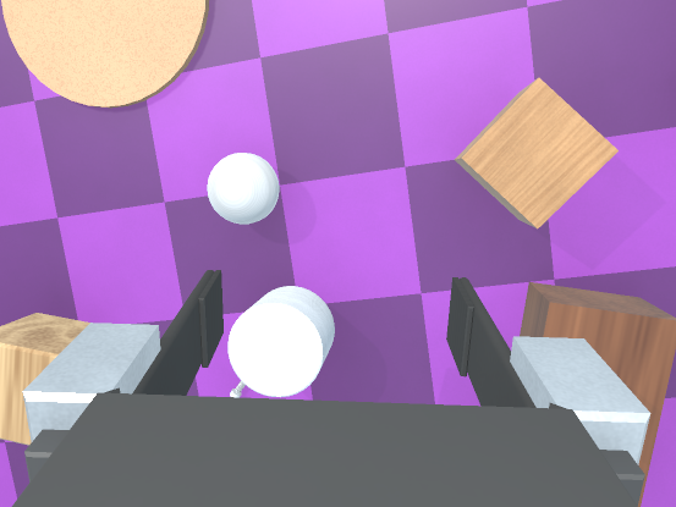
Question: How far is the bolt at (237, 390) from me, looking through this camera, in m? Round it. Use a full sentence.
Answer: The camera sees the bolt at (237, 390) at a depth of 0.25 metres.

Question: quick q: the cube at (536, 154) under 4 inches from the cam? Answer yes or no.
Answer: no

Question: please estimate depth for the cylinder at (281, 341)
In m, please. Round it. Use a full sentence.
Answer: In camera coordinates, the cylinder at (281, 341) has a depth of 0.21 metres.

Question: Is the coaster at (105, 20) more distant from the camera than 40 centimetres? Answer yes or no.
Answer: no

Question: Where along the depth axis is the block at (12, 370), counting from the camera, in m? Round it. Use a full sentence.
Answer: Along the camera's viewing axis, the block at (12, 370) is 0.22 metres out.

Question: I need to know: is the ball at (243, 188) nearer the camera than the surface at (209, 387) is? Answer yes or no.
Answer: yes

